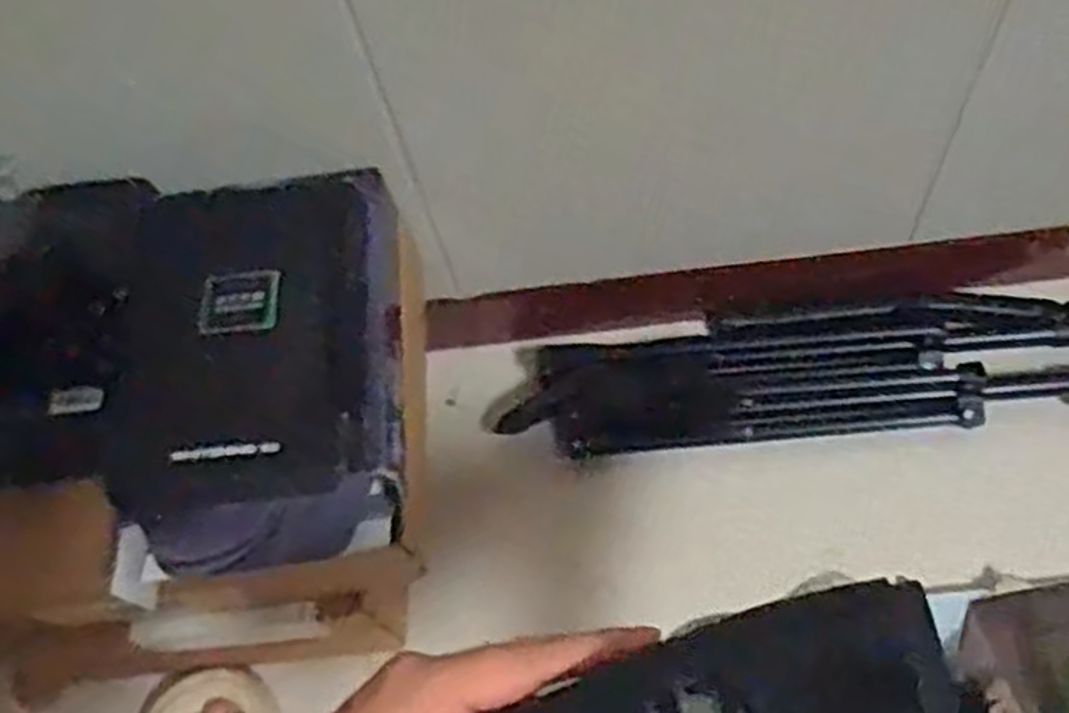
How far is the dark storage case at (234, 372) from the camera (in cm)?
59.7
